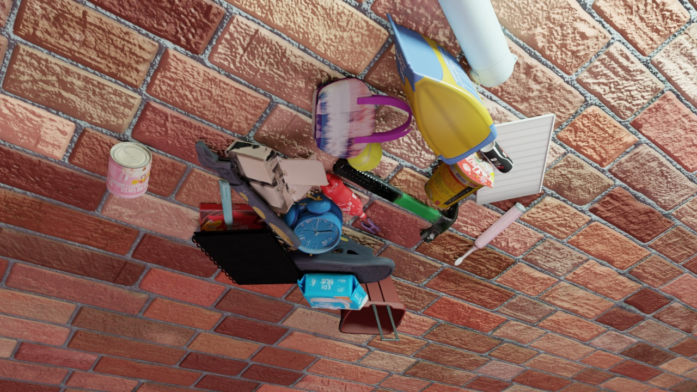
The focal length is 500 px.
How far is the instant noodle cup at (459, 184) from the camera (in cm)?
97.4
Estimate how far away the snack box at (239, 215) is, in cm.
101.2
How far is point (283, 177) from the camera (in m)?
0.86
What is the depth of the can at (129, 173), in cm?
85.6
